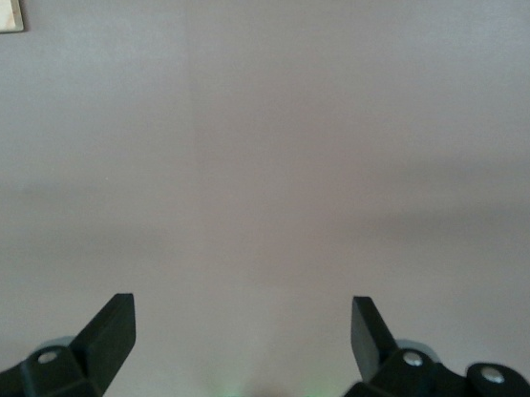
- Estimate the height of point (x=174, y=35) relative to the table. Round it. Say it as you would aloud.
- Zero centimetres.
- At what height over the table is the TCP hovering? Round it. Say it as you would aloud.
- Thirty-nine centimetres.
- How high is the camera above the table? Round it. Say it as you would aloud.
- Fifty-four centimetres.
